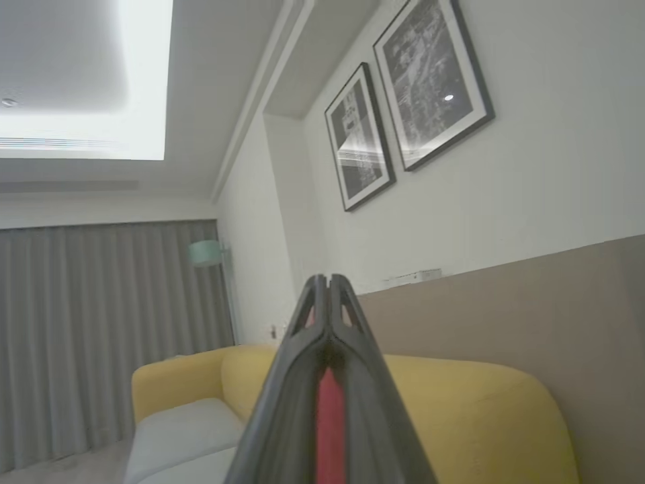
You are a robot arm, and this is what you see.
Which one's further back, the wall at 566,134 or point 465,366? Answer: wall at 566,134
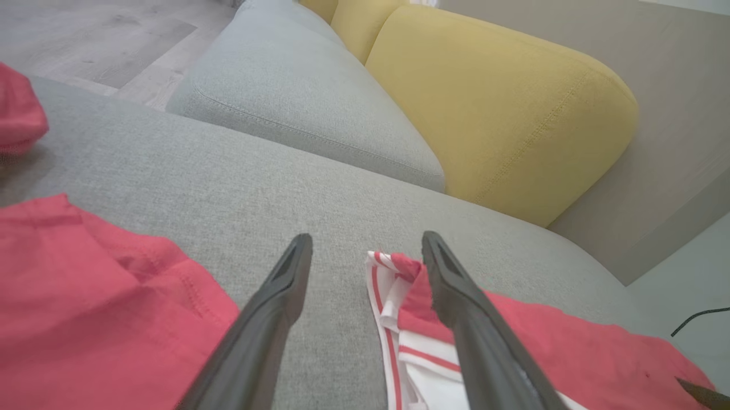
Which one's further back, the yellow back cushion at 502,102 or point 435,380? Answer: yellow back cushion at 502,102
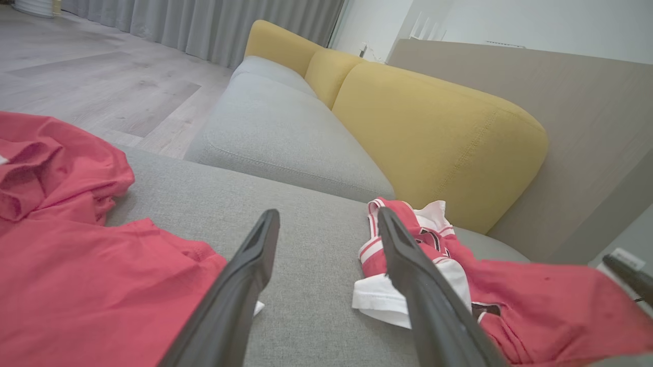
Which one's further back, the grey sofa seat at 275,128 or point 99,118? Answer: point 99,118
